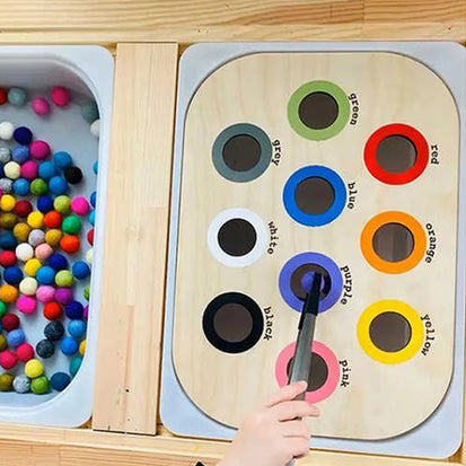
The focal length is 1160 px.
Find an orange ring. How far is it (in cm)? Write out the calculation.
Location: (386, 263)
Edges: (360, 239), (425, 244)
Size in the image = sqrt((425 - 360)^2 + (244 - 239)^2) = 65 px
Physical size ≈ 6.8 cm
Depth = focal length * physical size / size in the image = 1160 * 6.8 / 65 = 121.4 cm
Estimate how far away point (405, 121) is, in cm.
121.3
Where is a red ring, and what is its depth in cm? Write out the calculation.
Location: (401, 175)
Edges: (365, 160), (428, 147)
Size in the image = sqrt((428 - 365)^2 + (160 - 147)^2) = 64 px
Physical size ≈ 6.8 cm
Depth = focal length * physical size / size in the image = 1160 * 6.8 / 64 = 123.2 cm
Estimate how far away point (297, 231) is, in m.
1.223
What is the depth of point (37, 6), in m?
1.299
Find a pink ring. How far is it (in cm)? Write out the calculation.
Location: (328, 362)
Edges: (277, 359), (337, 379)
Size in the image = sqrt((337 - 277)^2 + (379 - 359)^2) = 63 px
Physical size ≈ 6.6 cm
Depth = focal length * physical size / size in the image = 1160 * 6.6 / 63 = 121.5 cm
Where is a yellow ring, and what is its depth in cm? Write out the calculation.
Location: (399, 310)
Edges: (358, 319), (421, 343)
Size in the image = sqrt((421 - 358)^2 + (343 - 319)^2) = 67 px
Physical size ≈ 6.9 cm
Depth = focal length * physical size / size in the image = 1160 * 6.9 / 67 = 119.5 cm
